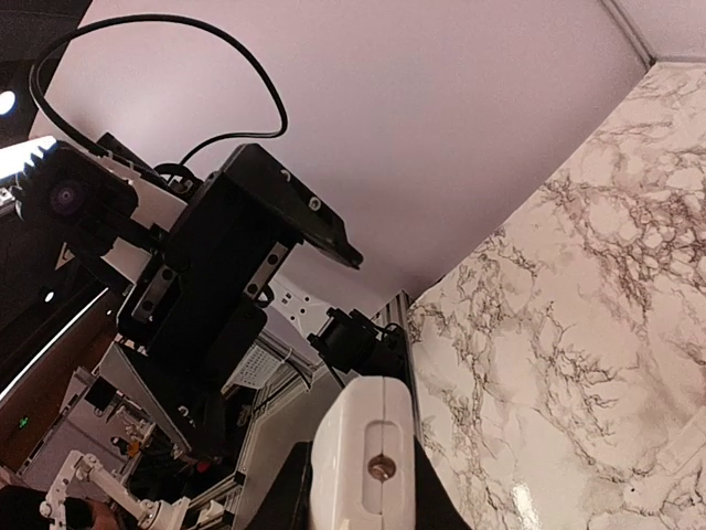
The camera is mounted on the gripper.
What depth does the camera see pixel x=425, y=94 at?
0.614 metres.

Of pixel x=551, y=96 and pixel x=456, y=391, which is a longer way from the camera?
Pixel x=551, y=96.

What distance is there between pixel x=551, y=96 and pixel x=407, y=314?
0.497 metres.

